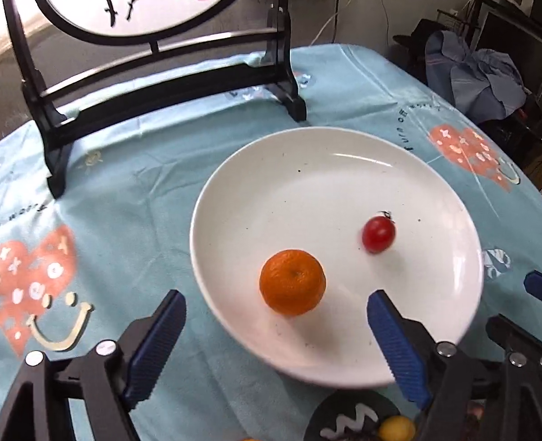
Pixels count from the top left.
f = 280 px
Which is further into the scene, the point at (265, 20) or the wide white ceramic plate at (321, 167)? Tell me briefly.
The farther one is the point at (265, 20).

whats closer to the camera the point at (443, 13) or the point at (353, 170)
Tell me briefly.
The nearer one is the point at (353, 170).

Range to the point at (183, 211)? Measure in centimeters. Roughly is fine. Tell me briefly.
The depth is 26 cm.

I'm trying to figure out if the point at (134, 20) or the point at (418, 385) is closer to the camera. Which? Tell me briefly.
the point at (418, 385)

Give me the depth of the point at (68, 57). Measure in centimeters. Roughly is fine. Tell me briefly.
Looks like 61 cm.

